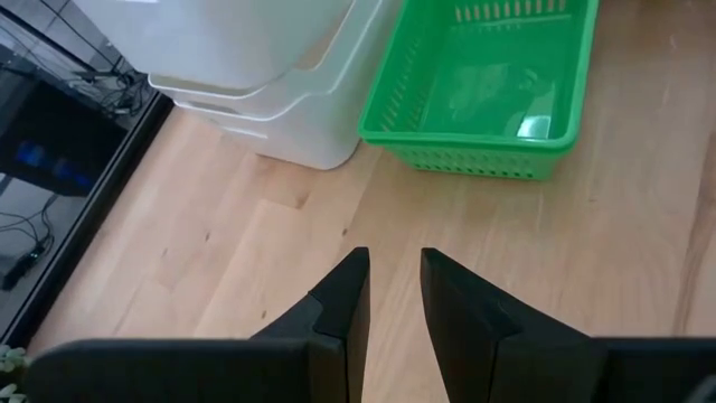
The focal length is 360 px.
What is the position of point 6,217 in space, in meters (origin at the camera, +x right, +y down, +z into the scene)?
(-2.032, 0.070, 2.055)

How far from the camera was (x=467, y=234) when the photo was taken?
0.773 feet

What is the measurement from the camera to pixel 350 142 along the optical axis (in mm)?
287

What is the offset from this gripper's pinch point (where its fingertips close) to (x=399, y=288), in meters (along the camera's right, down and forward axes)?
(0.016, 0.036, 0.132)

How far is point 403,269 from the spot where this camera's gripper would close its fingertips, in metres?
0.139

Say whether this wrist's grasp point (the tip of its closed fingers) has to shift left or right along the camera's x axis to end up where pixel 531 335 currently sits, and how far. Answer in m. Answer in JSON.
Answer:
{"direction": "right", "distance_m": 0.017}

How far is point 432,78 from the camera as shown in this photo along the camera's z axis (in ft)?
0.921

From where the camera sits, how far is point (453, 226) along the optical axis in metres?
0.241

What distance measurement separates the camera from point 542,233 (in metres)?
0.218

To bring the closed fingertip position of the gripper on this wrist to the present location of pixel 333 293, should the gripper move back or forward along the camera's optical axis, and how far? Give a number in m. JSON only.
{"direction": "back", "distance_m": 0.034}

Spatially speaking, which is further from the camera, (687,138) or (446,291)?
(687,138)

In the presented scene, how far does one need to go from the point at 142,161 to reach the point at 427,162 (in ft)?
1.180

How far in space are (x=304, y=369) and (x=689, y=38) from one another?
0.308 m

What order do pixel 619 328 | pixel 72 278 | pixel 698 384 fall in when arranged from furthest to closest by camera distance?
1. pixel 72 278
2. pixel 619 328
3. pixel 698 384

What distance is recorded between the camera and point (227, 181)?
35.2 cm

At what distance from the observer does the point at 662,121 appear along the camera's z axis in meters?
0.214

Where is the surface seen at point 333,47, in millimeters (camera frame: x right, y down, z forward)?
(-18, -107, 246)

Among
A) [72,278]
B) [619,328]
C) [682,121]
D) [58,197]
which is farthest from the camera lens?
[58,197]

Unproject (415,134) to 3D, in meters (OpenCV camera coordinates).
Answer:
(0.032, -0.041, 0.209)

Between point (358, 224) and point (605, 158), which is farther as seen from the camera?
point (358, 224)

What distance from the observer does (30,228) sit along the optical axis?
210.7 cm

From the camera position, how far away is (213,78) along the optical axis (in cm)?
22.4

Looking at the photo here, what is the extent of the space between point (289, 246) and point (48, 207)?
2.614 meters

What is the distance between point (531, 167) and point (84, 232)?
0.458 meters

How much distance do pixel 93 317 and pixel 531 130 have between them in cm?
42.9

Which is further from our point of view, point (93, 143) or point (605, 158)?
point (93, 143)

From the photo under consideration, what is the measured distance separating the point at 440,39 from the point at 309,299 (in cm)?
26.9
